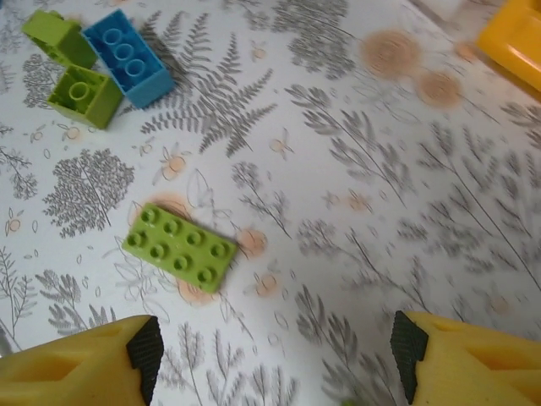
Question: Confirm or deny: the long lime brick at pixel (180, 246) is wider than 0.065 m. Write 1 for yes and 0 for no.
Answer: 0

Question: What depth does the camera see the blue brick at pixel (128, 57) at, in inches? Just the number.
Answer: 8.5

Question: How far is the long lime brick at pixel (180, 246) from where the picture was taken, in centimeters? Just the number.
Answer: 19.5

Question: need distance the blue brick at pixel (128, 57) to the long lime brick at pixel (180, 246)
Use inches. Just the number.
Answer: 5.1

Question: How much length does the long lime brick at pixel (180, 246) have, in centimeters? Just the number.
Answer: 6.4

